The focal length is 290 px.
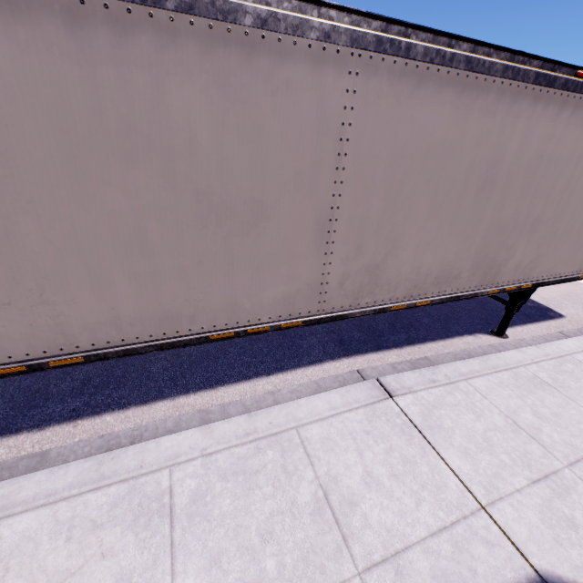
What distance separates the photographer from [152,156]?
2152mm

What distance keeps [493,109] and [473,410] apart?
3.37 meters

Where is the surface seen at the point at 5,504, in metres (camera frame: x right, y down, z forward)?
(-2.31, 1.72, 2.36)

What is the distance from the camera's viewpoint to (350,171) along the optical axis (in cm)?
277

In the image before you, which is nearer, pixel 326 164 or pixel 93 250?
pixel 93 250

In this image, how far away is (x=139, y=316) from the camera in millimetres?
2695

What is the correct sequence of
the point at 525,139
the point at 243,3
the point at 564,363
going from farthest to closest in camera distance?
the point at 564,363 → the point at 525,139 → the point at 243,3

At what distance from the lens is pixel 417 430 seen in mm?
3168

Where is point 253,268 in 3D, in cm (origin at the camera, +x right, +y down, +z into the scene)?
(-37, -23, 288)

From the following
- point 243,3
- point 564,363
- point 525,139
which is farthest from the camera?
point 564,363

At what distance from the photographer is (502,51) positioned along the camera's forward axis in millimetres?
2791

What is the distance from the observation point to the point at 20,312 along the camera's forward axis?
7.63 feet

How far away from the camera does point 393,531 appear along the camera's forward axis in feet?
7.70

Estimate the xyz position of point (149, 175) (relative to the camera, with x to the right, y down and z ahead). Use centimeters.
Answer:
(-107, -88, 220)

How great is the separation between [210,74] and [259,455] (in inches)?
127

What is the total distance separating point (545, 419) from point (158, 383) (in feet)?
16.0

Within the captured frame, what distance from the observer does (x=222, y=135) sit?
2.25 meters

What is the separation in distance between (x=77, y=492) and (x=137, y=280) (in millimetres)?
1859

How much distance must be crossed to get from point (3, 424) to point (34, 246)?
253cm

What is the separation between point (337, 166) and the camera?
270cm

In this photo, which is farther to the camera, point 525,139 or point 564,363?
point 564,363

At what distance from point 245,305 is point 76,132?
1894 mm

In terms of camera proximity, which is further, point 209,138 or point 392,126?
point 392,126
